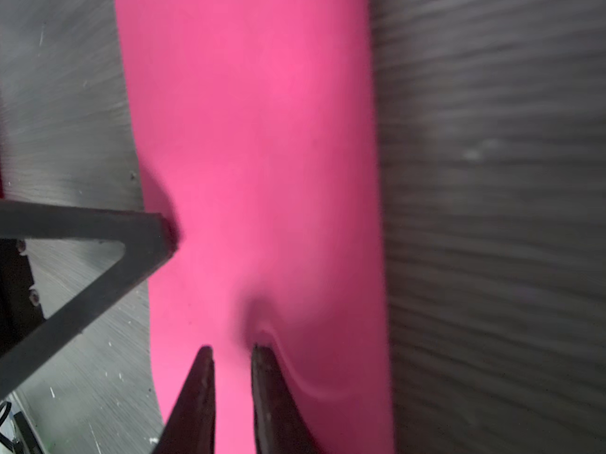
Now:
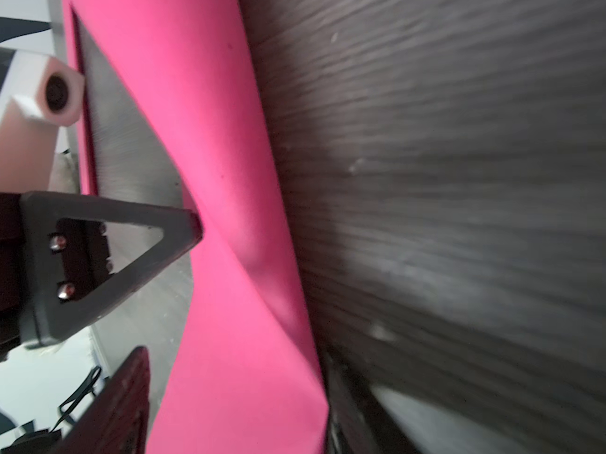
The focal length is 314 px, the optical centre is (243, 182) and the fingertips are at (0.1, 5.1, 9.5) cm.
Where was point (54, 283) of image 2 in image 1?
out of view
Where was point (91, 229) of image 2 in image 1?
[6, 251]
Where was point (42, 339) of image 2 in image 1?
out of view
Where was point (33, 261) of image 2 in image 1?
out of view
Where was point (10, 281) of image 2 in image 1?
out of view
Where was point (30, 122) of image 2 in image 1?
out of view
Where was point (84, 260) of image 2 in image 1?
out of view
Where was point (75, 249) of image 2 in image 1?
out of view
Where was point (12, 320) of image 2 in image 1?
out of view
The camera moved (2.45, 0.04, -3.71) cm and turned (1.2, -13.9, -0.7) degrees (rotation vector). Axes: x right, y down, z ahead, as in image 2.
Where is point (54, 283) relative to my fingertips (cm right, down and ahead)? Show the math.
In image 1: out of view, so can't triangulate
Depth by eye ≈ 13.9 cm
Right of the camera ≈ -8.4 cm
Down from the camera ≈ 4.2 cm
From the fingertips = (right, down, depth) - fingertips = (-8.4, 4.2, 13.9) - (0.1, 5.1, 9.5) = (-8.5, -0.9, 4.4) cm
Between the fingers? no
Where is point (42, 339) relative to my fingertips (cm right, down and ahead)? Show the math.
In image 1: out of view, so can't triangulate
Depth by eye ≈ 13.6 cm
Right of the camera ≈ -8.7 cm
Down from the camera ≈ 6.3 cm
From the fingertips = (right, down, depth) - fingertips = (-8.7, 6.3, 13.6) - (0.1, 5.1, 9.5) = (-8.8, 1.2, 4.1) cm
Between the fingers? no
